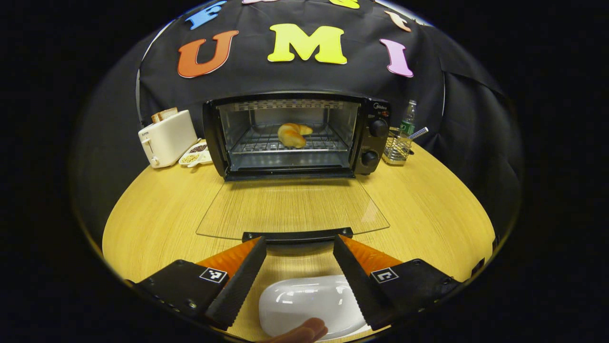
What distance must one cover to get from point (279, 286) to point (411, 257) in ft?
0.638

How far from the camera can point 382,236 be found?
19.6cm

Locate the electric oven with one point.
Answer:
[295, 136]

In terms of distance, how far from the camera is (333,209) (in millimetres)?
248

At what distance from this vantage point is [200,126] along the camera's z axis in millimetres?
520

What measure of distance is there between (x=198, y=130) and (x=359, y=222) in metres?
0.701

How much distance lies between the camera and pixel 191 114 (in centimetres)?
47.7

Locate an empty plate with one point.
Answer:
[309, 305]

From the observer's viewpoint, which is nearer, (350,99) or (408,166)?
(350,99)

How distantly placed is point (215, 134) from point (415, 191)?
1.413ft

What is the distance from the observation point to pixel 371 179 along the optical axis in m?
0.316

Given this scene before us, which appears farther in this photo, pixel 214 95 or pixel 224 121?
pixel 214 95

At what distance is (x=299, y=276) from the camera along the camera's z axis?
5.89 inches

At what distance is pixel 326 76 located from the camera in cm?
48.1

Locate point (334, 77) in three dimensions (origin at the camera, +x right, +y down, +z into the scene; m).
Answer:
(0.129, -0.443, 0.483)

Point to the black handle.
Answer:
(297,235)

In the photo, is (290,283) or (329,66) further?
(329,66)

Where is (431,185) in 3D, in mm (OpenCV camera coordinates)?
(344, 31, 295)

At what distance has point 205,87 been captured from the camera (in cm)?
42.8

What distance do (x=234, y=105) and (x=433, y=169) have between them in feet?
1.839
